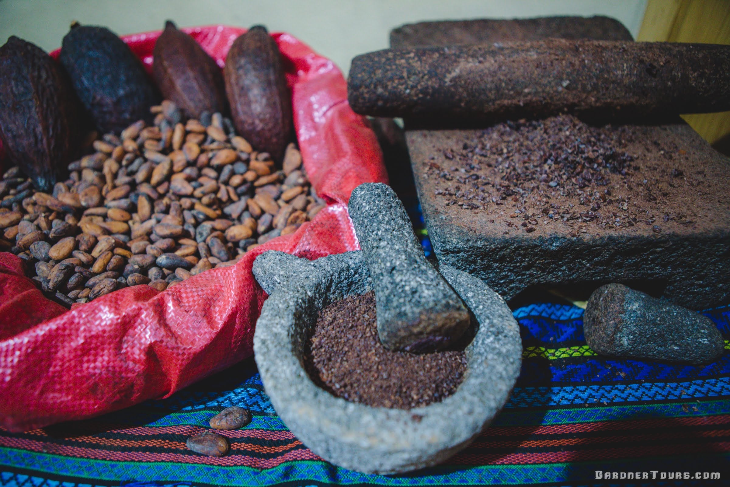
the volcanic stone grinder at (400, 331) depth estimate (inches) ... 10.0
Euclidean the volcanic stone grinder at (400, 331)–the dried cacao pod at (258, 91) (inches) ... 12.1
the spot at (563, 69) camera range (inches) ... 15.9
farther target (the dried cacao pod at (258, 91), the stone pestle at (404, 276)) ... dried cacao pod
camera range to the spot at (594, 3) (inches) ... 26.8
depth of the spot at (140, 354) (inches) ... 12.1
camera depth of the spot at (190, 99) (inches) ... 19.1
